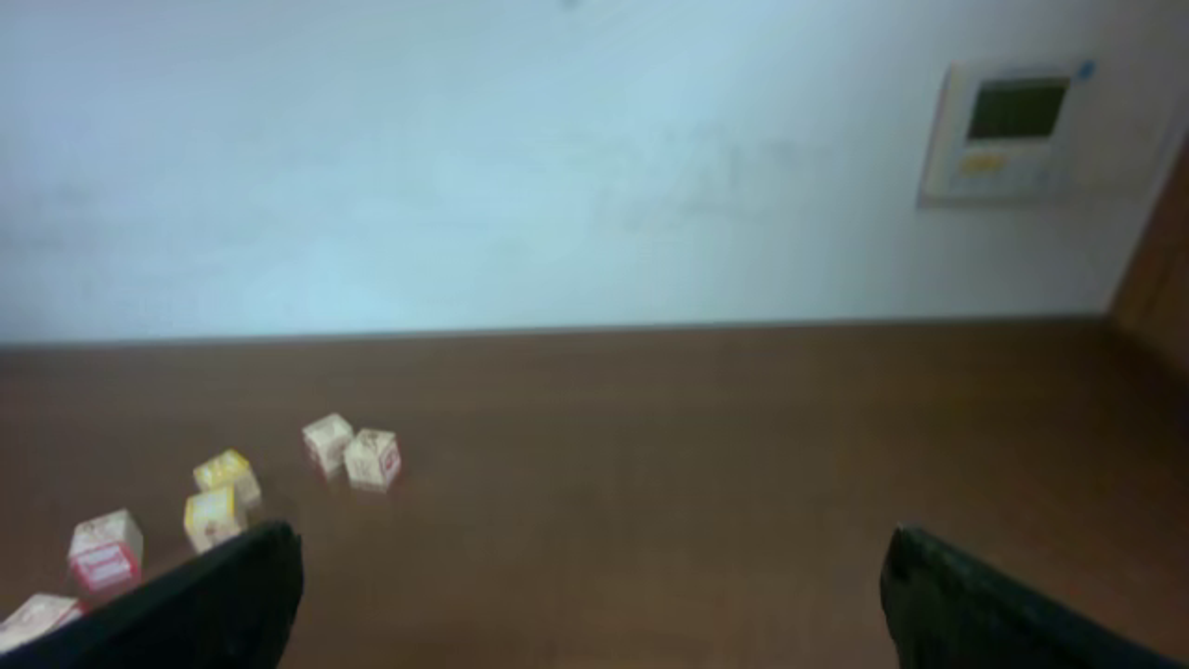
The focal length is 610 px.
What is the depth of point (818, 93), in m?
0.542
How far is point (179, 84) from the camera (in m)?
0.560
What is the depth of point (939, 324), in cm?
65.4
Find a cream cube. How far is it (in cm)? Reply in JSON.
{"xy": [108, 541], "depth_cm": 39.0}
